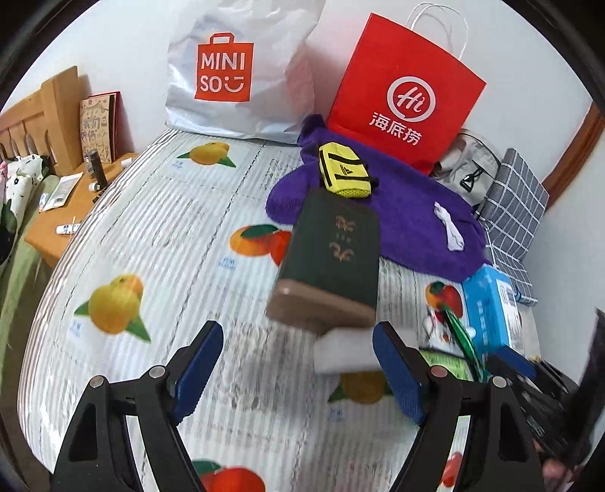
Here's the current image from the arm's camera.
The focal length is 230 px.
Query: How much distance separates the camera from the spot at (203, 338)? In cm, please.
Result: Roughly 9.1 cm.
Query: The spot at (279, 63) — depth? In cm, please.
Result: Roughly 20.6 cm.
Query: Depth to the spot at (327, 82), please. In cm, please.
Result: Roughly 36.6 cm.
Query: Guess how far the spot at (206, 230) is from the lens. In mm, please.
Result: Roughly 233 mm.
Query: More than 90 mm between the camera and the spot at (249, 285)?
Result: Yep.
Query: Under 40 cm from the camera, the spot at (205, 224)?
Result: Yep.
